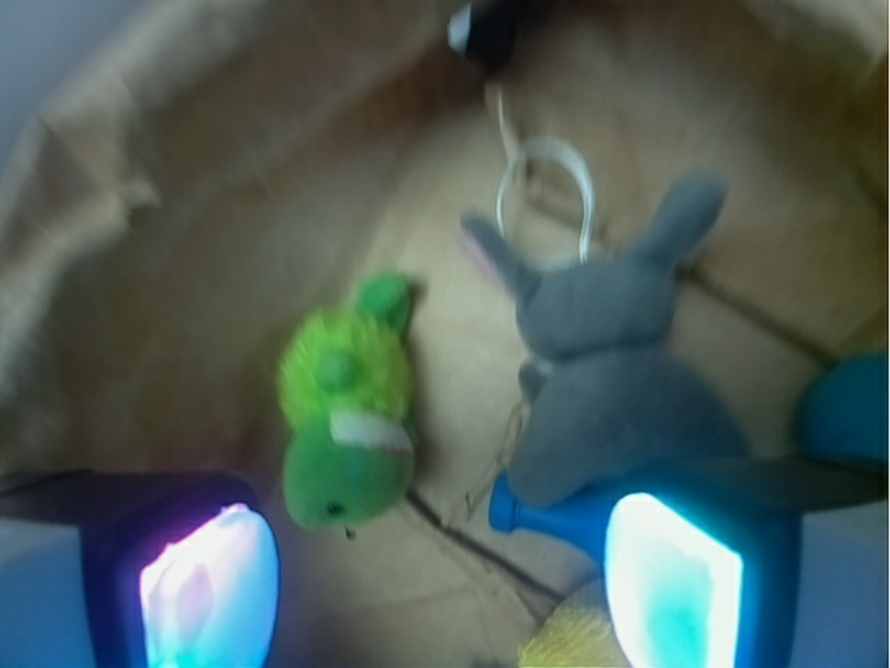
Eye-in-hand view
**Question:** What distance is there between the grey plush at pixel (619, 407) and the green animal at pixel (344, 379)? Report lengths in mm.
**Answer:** 69 millimetres

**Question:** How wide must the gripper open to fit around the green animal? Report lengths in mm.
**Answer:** 38 millimetres

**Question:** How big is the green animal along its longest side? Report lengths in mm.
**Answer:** 60 millimetres

